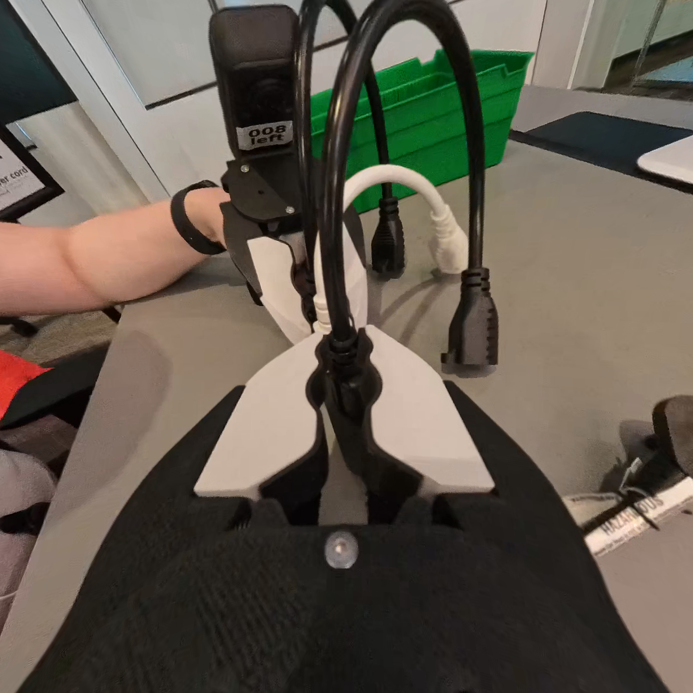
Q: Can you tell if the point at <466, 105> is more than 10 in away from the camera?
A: No
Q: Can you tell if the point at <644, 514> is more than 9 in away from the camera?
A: No
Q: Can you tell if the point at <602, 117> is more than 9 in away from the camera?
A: Yes
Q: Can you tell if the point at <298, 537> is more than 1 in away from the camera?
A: Yes
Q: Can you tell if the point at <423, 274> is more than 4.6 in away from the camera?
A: Yes
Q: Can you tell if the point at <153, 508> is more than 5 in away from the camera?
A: No
